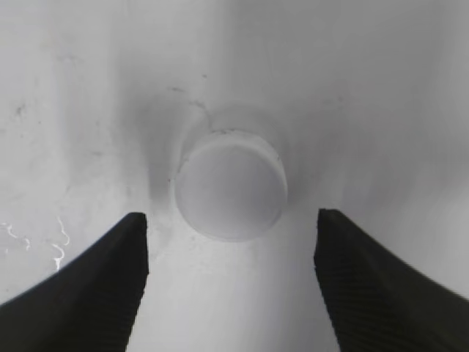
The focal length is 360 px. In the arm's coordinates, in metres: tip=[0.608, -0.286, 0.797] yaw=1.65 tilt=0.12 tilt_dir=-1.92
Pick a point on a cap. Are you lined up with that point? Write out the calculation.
Cap: pixel (231, 189)
Going straight down, the gripper lands at: (233, 231)
Error right in the picture ≈ -0.001 m
Error up in the picture ≈ 0.015 m
Picture right, in the arm's axes = (cos(yaw), sin(yaw)) = (cos(1.65), sin(1.65)) = (-0.079, 0.997)
Picture up, in the arm's axes = (-sin(yaw), cos(yaw)) = (-0.997, -0.079)
Move = error right · picture right + error up · picture up = -0.001 · (-0.079, 0.997) + 0.015 · (-0.997, -0.079) = (-0.015, -0.002) m
Goal = tip + move = (0.608, -0.286) + (-0.015, -0.002) = (0.593, -0.288) m
Length of the move = √((-0.015)² + (-0.002)²) = 0.015 m
Lined up (within 0.02 m)? 0.015 < 0.02, so yes
